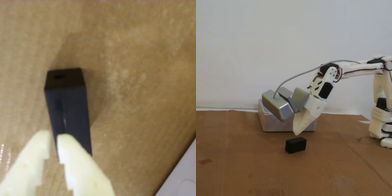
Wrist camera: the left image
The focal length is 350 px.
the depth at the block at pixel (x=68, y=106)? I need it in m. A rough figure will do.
The depth is 0.13 metres.

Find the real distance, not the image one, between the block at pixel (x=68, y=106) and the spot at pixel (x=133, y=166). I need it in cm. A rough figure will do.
Around 6 centimetres.

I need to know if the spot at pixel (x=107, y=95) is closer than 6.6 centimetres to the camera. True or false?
false

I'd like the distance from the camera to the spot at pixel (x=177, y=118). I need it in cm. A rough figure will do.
It's 16 centimetres away.

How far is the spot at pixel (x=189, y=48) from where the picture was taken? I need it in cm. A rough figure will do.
Estimated at 15 centimetres.

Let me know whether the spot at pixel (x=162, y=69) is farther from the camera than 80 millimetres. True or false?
true

